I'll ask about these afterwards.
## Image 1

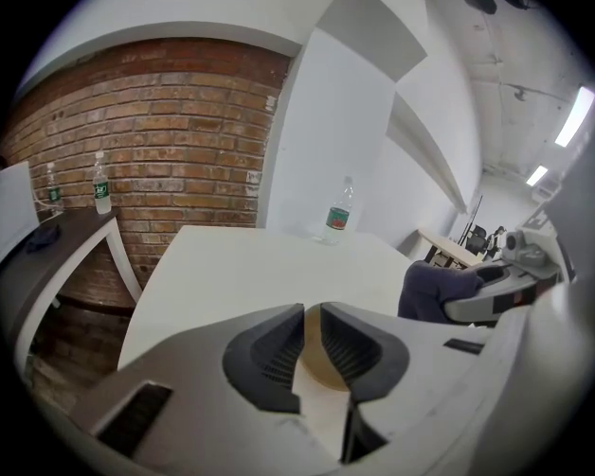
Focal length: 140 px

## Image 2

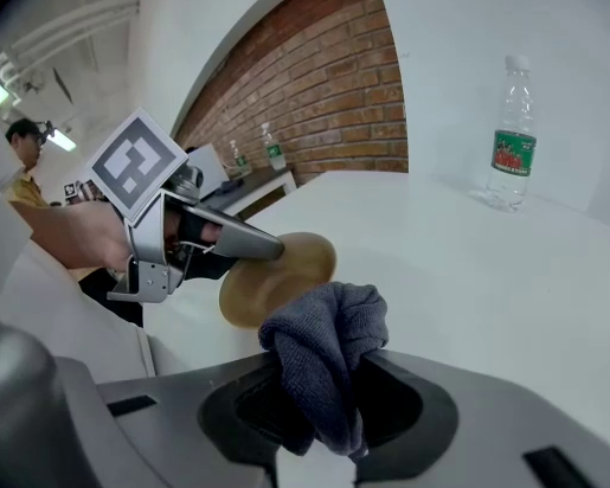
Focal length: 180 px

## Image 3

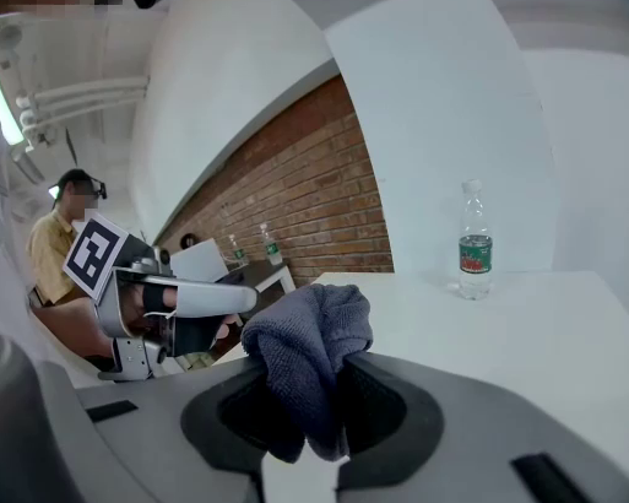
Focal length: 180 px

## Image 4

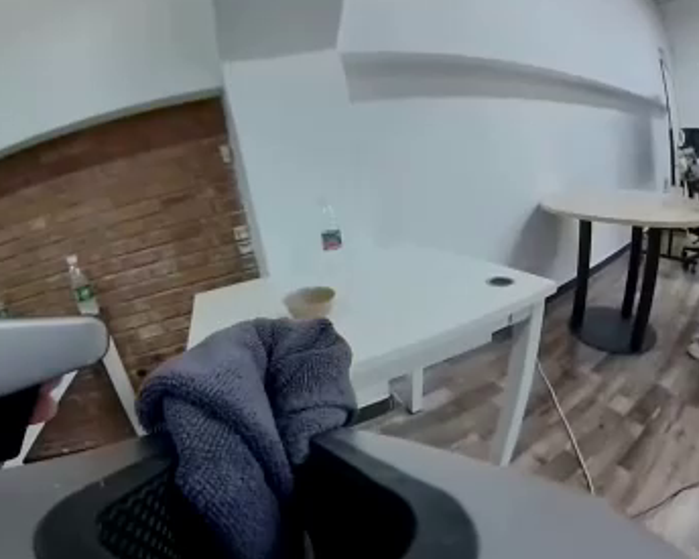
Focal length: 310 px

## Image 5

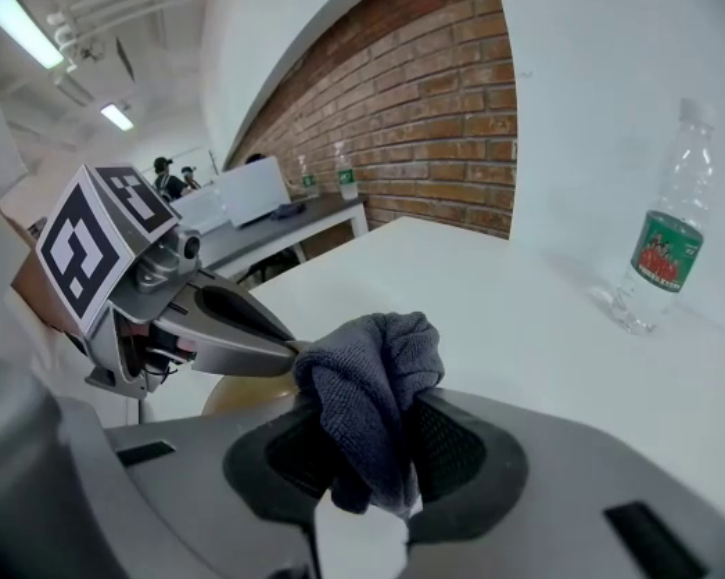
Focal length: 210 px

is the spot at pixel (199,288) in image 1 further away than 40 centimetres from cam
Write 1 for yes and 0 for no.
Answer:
0
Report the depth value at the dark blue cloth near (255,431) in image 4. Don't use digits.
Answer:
eight centimetres
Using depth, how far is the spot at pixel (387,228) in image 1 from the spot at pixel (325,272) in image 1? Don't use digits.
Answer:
one hundred nine centimetres
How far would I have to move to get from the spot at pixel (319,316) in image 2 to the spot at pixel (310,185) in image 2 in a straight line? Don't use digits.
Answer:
forty-three centimetres
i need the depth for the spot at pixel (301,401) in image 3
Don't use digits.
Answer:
eight centimetres
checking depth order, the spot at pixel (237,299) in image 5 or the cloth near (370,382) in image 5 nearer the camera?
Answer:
the cloth near (370,382) in image 5
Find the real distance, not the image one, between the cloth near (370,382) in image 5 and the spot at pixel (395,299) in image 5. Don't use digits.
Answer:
seventeen centimetres
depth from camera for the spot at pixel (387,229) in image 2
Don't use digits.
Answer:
twenty-four centimetres
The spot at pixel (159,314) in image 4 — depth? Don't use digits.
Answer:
one hundred centimetres
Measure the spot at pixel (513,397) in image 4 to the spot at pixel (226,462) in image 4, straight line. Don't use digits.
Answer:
ninety-six centimetres
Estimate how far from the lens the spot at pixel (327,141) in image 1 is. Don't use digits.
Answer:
forty centimetres
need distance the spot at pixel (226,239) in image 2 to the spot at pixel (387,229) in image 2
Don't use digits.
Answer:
twenty centimetres
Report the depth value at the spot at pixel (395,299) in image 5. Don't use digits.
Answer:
twenty-six centimetres
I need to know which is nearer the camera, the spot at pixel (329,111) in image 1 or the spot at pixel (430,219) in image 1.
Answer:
the spot at pixel (329,111) in image 1
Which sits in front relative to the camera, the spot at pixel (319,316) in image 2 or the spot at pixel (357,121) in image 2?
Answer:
the spot at pixel (319,316) in image 2
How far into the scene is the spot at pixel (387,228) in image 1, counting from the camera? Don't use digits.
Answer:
one hundred thirteen centimetres
